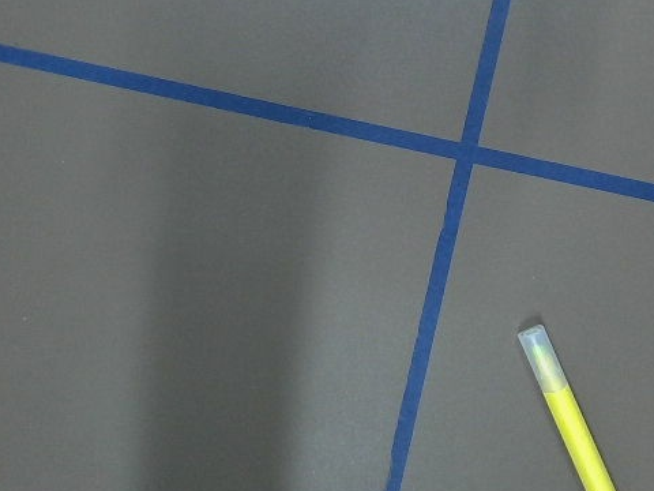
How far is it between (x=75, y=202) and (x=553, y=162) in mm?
278

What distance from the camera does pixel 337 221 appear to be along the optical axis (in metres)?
0.36

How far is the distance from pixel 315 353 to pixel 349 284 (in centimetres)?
4.5

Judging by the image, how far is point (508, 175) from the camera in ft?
1.17

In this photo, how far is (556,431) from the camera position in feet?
1.20

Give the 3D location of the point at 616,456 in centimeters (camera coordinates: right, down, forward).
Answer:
(16.9, 12.3, 36.6)

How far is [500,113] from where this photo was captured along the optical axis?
353 millimetres

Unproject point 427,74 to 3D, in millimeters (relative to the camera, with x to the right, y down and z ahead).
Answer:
(57, -98, 353)

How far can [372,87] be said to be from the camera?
0.36 metres

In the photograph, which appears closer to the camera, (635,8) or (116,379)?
(635,8)

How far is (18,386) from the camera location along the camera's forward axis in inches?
15.14

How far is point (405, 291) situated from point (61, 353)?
0.672 ft

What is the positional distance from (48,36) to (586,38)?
1.015ft

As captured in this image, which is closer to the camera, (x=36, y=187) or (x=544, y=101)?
(x=544, y=101)

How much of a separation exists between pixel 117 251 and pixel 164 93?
96 millimetres

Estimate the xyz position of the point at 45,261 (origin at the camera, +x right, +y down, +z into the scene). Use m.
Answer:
(-0.164, 0.009, 0.377)

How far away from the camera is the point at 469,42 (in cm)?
35.0

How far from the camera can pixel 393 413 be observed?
0.37m

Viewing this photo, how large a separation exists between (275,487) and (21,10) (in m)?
0.32

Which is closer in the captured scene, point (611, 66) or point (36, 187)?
point (611, 66)

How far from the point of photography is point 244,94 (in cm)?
36.2
